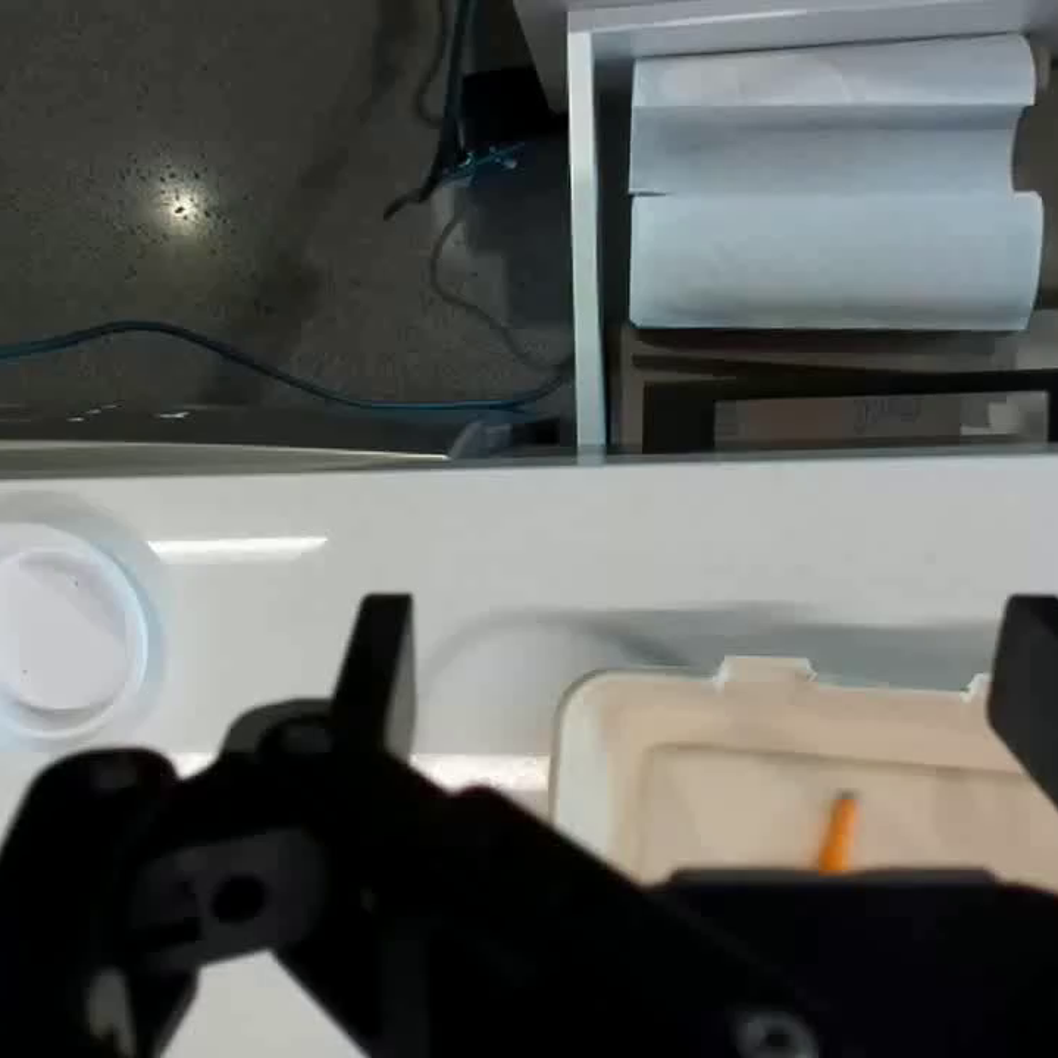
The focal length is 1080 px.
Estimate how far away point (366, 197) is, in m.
1.310
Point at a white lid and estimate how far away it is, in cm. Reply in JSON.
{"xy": [36, 612], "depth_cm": 44.3}
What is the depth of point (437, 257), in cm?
130.6
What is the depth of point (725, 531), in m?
0.402
